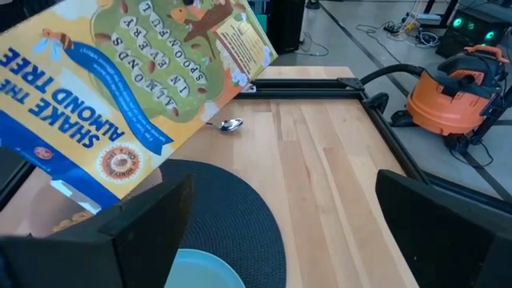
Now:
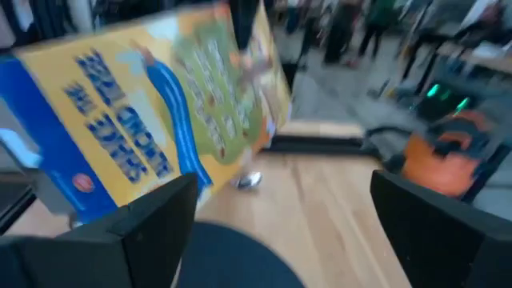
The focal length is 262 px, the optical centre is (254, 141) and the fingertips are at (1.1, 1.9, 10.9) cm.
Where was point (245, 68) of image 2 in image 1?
[194, 21]
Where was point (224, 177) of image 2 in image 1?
[184, 132]
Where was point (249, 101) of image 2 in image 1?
[204, 56]
